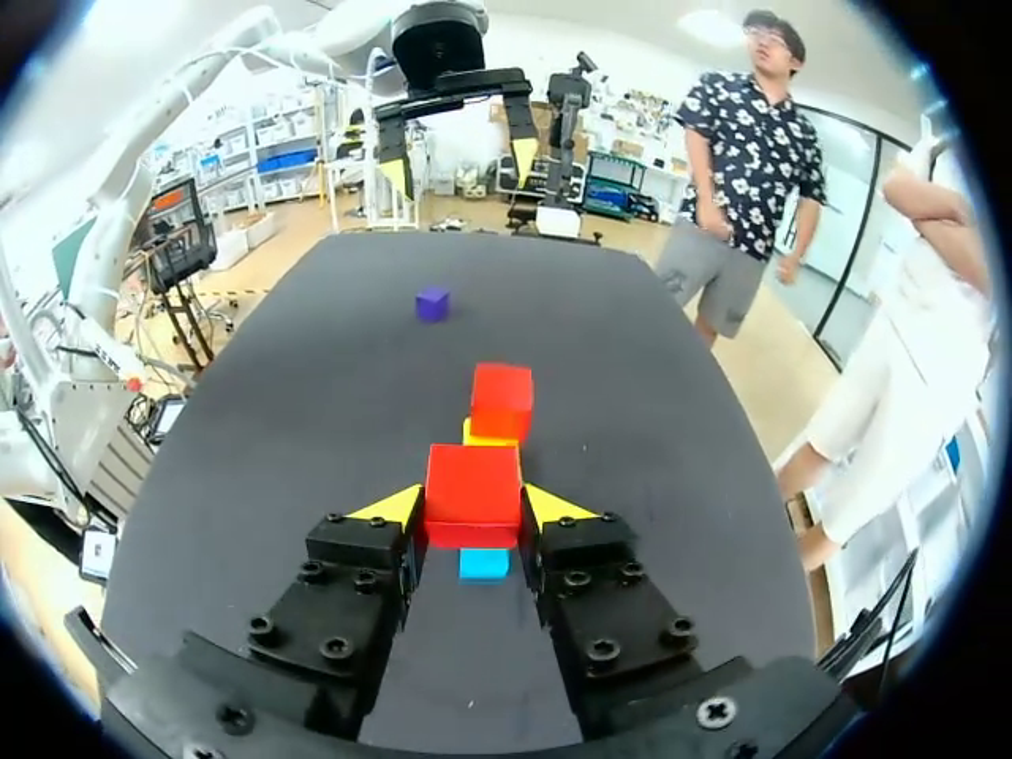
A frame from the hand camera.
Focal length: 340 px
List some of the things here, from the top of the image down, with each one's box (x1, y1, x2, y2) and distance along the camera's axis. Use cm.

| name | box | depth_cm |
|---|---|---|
| blue storage bin | [280, 149, 316, 168] | 301.9 |
| white cardboard box | [245, 212, 278, 250] | 234.5 |
| white cardboard box | [210, 229, 250, 270] | 209.8 |
| purple cube | [416, 288, 449, 323] | 39.5 |
| blue cube | [459, 549, 511, 583] | 18.5 |

